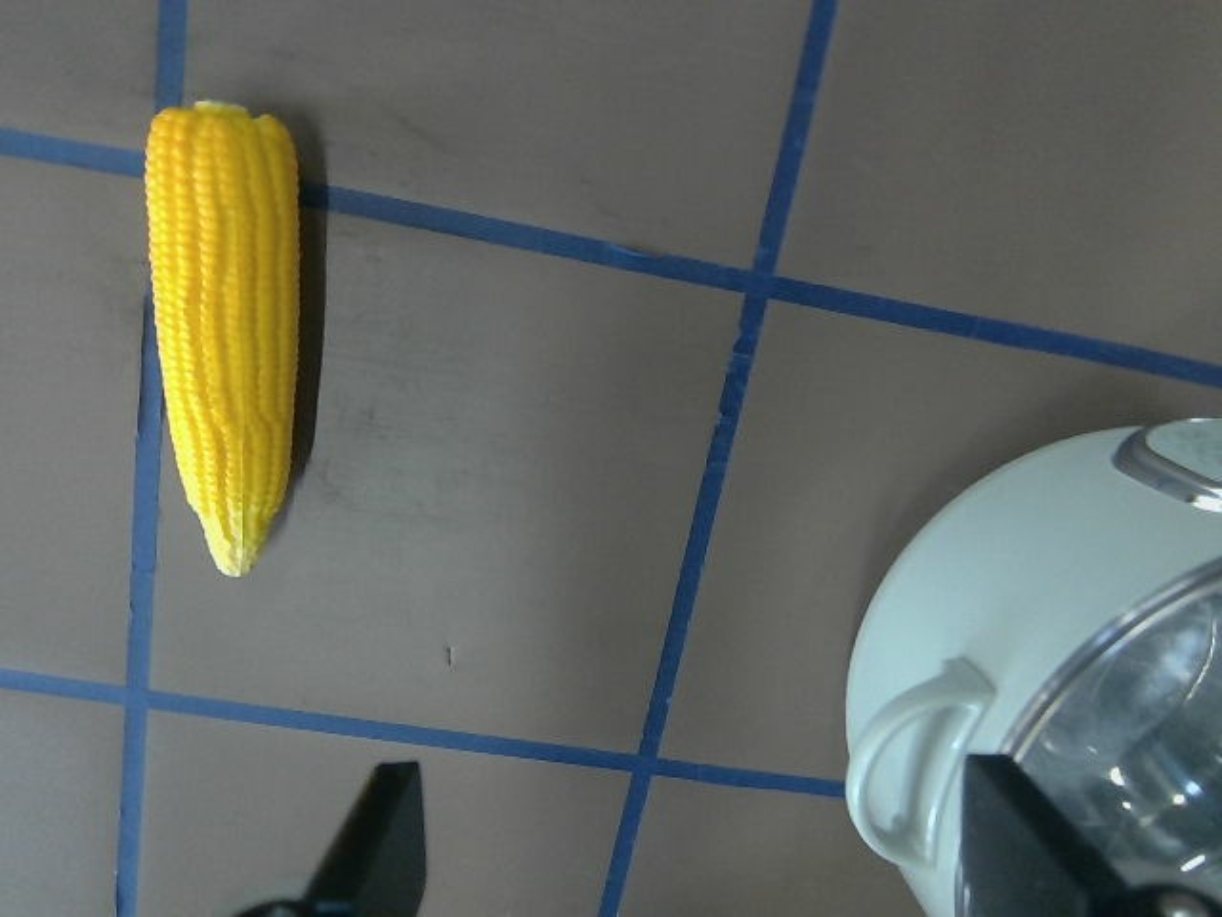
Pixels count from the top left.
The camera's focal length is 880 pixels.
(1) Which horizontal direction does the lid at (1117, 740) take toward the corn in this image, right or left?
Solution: left
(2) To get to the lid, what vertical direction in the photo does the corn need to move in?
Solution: down
